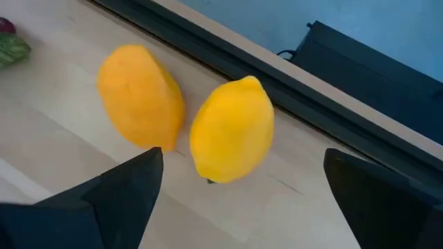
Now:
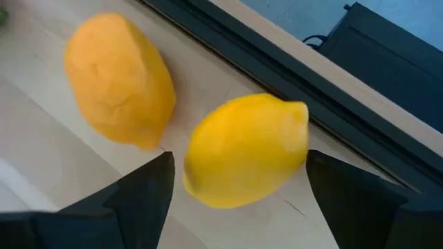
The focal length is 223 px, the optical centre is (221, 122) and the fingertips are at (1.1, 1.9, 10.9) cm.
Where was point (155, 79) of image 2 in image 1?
[172, 93]
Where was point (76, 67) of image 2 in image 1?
[110, 87]
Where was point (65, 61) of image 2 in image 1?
[100, 83]
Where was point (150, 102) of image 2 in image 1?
[170, 110]
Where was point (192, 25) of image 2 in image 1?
[197, 51]
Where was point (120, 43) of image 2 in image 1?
[146, 66]
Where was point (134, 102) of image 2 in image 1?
[159, 111]
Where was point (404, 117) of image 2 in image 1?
[364, 108]
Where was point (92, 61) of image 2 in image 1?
[124, 81]
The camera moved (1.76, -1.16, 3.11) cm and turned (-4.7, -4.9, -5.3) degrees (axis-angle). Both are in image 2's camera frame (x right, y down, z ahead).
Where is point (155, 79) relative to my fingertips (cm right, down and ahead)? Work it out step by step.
In image 1: (172, 93)
Lens distortion: small
With the camera's turn undone = (172, 93) rotated by (4.7, 4.9, 5.3) degrees = (195, 71)
Shift in x = 195 − 155 = 40 px
Pixels from centre = 195 − 221 = -26 px
Depth = (focal length × move right − pixels from centre × move ahead) / shift = (223 × 1.76 − (-26) × 3.11) / 40 = (392.48 − (-80.86)) / 40 = 473.34 / 40 = 11.8 cm
Right of the camera = (x − centre x) × depth / focal length = (155 − 221) × 11.8 / 223 = -3.5 cm
Down from the camera = (y − centre y) × depth / focal length = (79 − 122) × 11.8 / 223 = -2.3 cm
From the fingertips = (right, down, depth) − fingertips = (-3.5, -2.3, 11.8) − (1.1, 1.9, 10.9) = (-4.6, -4.2, 0.9) cm
Is that point where the fingertips would close? no
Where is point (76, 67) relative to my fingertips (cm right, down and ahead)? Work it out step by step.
In image 1: (110, 87)
Lens distortion: small
With the camera's turn undone = (110, 87) rotated by (4.7, 4.9, 5.3) degrees = (136, 61)
Shift in x = 136 − 76 = 60 px
Pixels from centre = 136 − 221 = -85 px
Depth = (focal length × move right − pixels from centre × move ahead) / shift = (223 × 1.76 − (-85) × 3.11) / 60 = (392.48 − (-264.35)) / 60 = 656.83 / 60 = 10.9 cm
Right of the camera = (x − centre x) × depth / focal length = (76 − 221) × 10.9 / 223 = -7.1 cm
Down from the camera = (y − centre y) × depth / focal length = (67 − 122) × 10.9 / 223 = -2.7 cm
From the fingertips = (right, down, depth) − fingertips = (-7.1, -2.7, 10.9) − (1.1, 1.9, 10.9) = (-8.2, -4.6, 0.0) cm
Is that point where the fingertips would close? no
